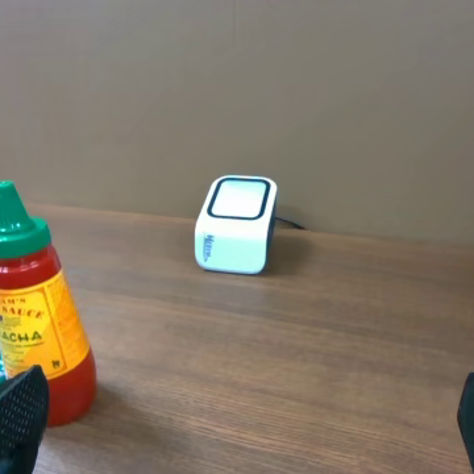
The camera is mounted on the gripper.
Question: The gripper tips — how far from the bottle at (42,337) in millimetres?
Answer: 239 mm

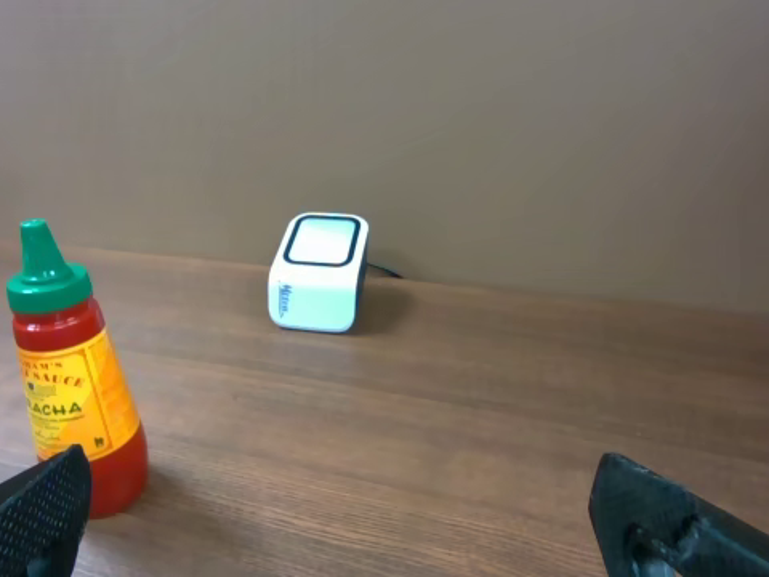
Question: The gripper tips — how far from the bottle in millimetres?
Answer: 238 mm

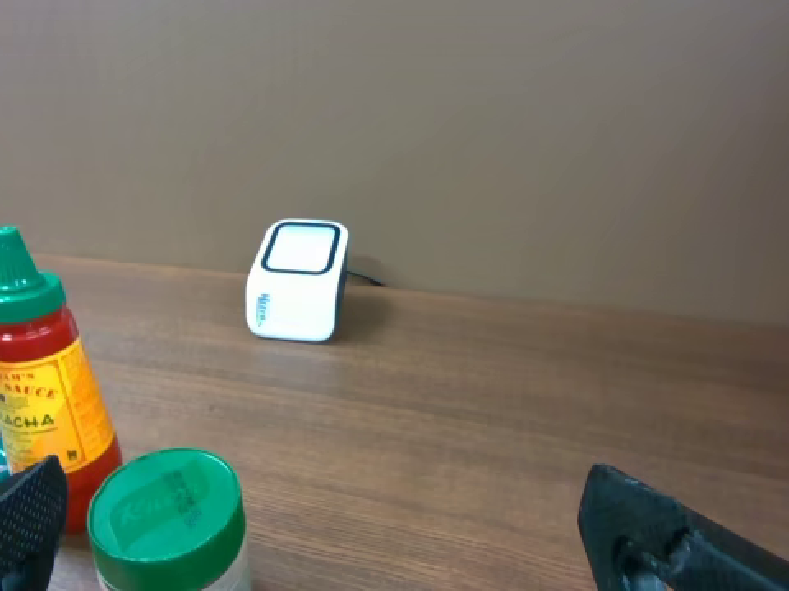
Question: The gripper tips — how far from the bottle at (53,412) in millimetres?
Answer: 237 mm

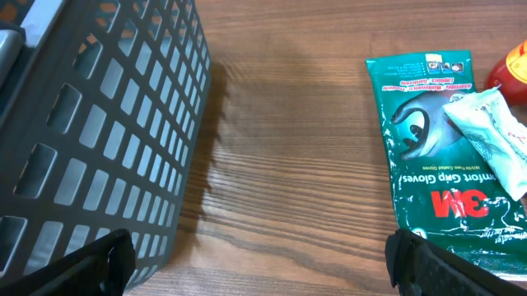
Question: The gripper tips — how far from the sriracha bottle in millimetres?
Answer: 394 mm

